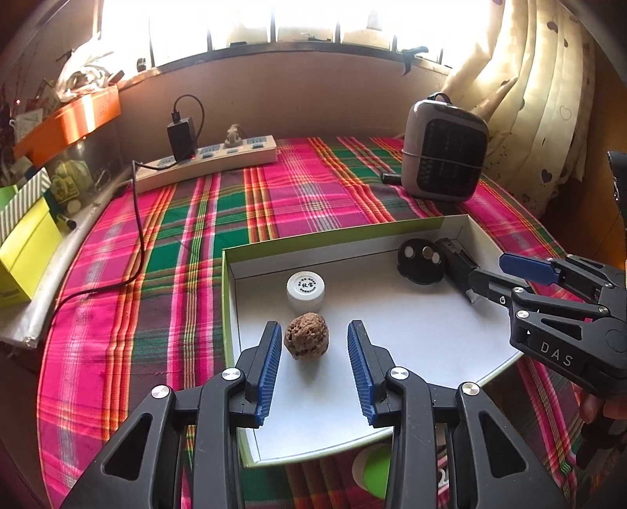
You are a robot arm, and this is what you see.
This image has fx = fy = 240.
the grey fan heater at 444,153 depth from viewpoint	0.24 m
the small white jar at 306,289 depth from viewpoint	0.17 m
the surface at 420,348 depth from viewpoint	0.16 m
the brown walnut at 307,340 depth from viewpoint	0.13 m
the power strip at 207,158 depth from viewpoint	0.32 m
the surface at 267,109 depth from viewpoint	0.44 m
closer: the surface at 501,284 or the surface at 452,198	The surface at 501,284
